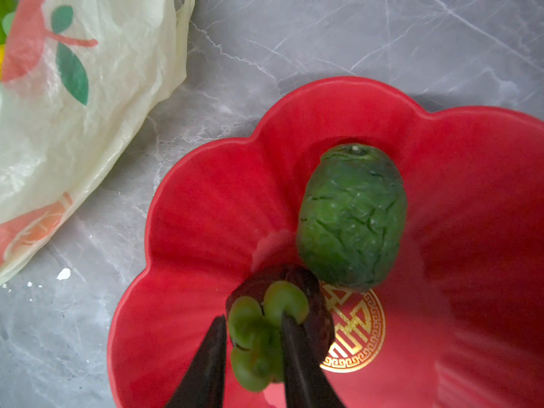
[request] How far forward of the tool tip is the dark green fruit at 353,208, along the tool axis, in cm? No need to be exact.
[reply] 3 centimeters.
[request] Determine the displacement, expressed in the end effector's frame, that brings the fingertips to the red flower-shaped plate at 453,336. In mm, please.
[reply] 122 millimeters to the right, 44 millimeters down and 24 millimeters forward.
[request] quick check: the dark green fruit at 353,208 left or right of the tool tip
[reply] Right.
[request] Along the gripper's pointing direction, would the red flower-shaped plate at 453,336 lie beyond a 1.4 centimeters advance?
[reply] Yep.
